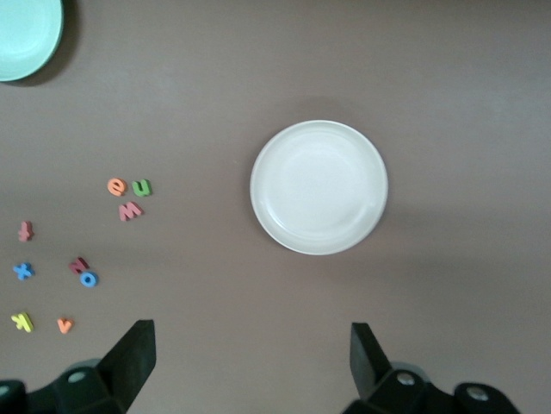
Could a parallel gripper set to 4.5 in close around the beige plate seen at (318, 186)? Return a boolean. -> false
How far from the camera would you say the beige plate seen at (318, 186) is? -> roughly 508 mm
